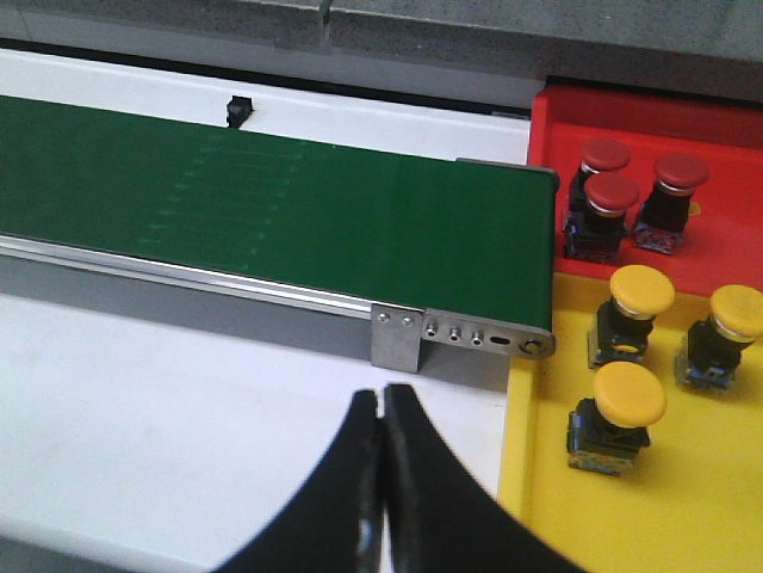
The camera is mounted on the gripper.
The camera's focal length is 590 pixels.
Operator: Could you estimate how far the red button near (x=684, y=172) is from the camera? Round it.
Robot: 43 centimetres
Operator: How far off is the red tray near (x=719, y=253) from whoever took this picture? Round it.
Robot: 48 centimetres
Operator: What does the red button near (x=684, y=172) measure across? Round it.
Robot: 4 centimetres
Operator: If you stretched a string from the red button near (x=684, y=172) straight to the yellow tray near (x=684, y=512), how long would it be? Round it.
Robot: 23 centimetres
